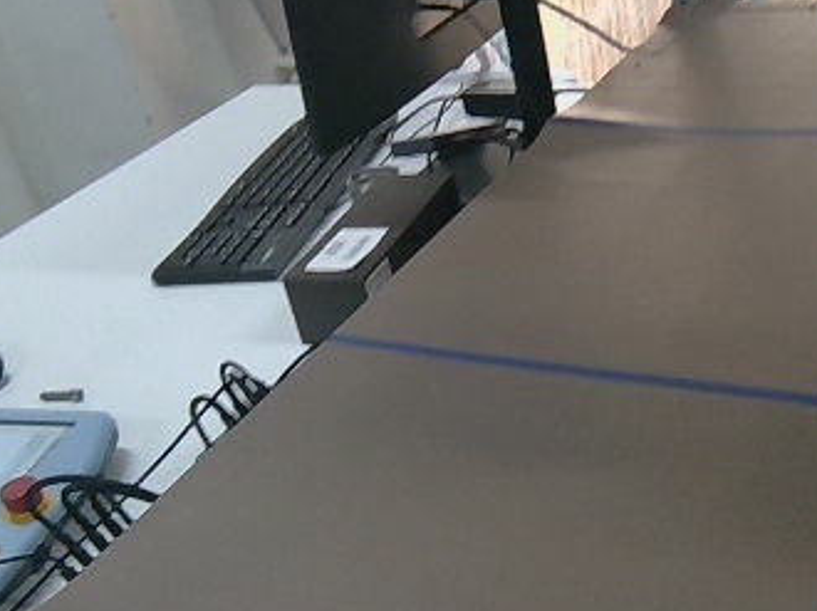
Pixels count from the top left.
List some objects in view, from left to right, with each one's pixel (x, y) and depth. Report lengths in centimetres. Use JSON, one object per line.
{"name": "black keyboard", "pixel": [268, 216], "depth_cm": 105.6}
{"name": "black box", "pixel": [389, 218], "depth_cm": 88.6}

